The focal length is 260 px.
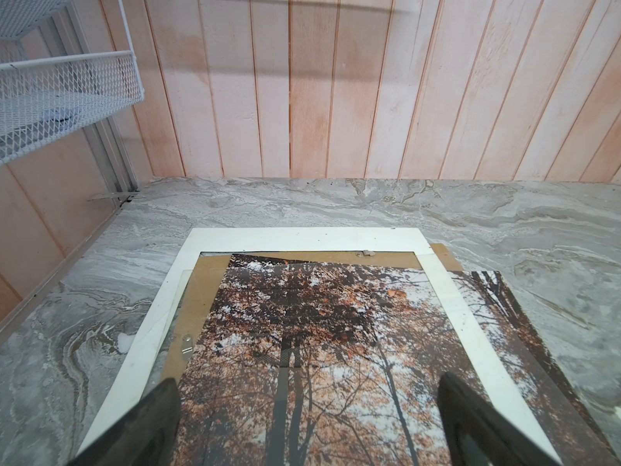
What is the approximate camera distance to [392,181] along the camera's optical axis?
478 mm

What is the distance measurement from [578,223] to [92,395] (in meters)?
0.606

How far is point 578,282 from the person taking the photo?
29.5cm

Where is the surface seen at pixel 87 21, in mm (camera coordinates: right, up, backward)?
(-291, 258, -345)

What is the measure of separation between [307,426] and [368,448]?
0.041 metres

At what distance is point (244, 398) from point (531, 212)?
1.552ft

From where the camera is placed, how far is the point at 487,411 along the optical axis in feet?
0.236

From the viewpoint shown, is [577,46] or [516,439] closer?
[516,439]

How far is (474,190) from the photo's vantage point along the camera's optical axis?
18.18 inches

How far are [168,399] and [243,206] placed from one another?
0.325 m

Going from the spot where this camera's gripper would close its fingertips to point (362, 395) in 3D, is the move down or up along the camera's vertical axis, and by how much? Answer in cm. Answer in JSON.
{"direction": "down", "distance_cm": 5.8}

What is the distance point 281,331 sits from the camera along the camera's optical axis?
0.227 metres

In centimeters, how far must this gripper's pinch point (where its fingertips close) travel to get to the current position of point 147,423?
5.0

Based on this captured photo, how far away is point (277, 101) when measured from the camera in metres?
0.416

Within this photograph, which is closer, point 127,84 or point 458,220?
point 127,84

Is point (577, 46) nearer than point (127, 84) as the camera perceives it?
No

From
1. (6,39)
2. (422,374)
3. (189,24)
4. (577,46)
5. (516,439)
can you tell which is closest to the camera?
(516,439)

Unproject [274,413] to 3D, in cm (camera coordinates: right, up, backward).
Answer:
(-2.5, -11.7, -17.8)

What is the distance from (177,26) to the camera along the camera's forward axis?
36.1 centimetres

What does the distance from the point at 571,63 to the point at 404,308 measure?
0.473 meters

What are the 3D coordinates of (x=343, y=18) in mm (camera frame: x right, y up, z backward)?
(45, 278, -369)

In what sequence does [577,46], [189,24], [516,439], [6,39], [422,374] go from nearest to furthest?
[516,439] → [422,374] → [6,39] → [189,24] → [577,46]

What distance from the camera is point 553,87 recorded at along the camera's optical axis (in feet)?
1.408

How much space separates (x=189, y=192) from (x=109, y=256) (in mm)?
151

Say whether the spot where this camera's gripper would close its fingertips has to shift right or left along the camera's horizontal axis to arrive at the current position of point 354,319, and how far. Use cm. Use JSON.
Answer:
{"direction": "right", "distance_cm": 4.2}

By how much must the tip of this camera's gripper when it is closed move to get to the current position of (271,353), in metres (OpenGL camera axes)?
(-0.030, -0.039, -0.119)

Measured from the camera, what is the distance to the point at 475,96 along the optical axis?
430 mm
